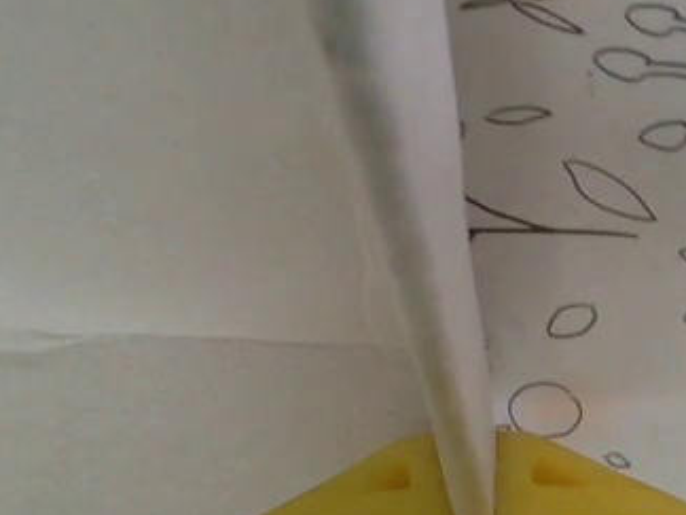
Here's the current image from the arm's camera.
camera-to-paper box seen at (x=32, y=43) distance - 10 centimeters
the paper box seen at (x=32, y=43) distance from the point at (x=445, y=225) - 5 centimeters
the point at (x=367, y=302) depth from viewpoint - 10 centimeters
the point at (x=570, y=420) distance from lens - 10 centimeters
